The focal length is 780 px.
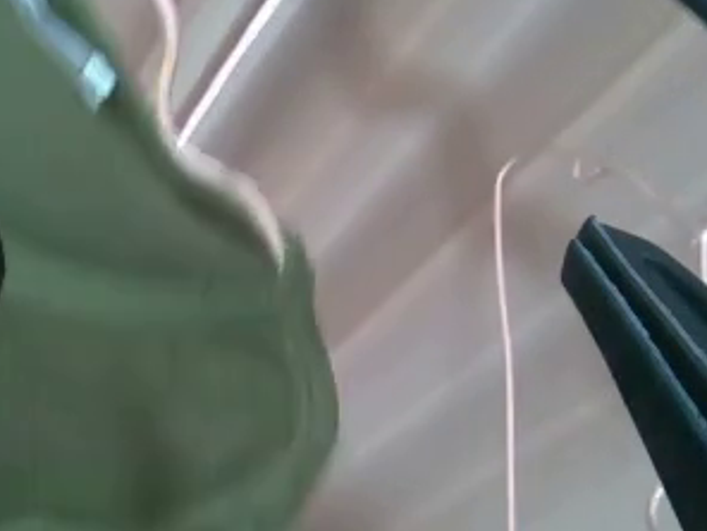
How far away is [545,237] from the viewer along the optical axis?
24.91 inches

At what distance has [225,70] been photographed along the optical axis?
0.68 metres

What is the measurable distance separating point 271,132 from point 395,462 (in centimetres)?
35.3

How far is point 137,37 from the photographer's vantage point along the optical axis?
0.71m

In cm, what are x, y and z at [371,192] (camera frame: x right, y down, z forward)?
(1.3, -6.2, 67.2)

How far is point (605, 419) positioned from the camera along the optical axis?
0.68 metres

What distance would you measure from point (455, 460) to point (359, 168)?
0.30 m

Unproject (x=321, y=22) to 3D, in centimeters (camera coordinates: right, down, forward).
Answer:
(-2.7, -19.6, 62.9)

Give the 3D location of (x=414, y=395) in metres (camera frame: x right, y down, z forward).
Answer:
(0.056, 0.124, 0.748)

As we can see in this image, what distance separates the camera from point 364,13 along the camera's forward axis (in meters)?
0.61

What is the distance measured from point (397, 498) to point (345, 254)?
27.7 cm

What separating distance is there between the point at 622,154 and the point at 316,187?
249 millimetres

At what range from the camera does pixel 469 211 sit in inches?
25.43

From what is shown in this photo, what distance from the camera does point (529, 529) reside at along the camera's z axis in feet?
2.50

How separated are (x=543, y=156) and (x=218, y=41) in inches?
11.50

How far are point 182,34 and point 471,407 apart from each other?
16.93 inches

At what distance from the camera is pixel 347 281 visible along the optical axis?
72.2cm

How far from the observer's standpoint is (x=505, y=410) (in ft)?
2.34
